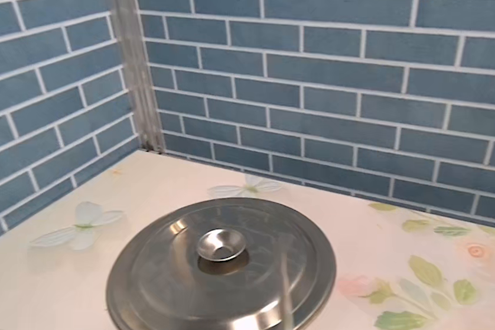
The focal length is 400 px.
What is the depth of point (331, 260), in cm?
46.2
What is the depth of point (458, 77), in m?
0.501
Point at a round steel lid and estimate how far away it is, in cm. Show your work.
Location: (192, 294)
Endpoints: (107, 304), (334, 255)
Span in pixels = sqrt((334 - 107)^2 + (304 - 255)^2) = 232 px
Real span: about 25.1 cm
Distance from the camera = focal length * real span / span in pixels = 400 * 25.1 / 232 = 43.3 cm
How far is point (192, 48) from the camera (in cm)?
62.9
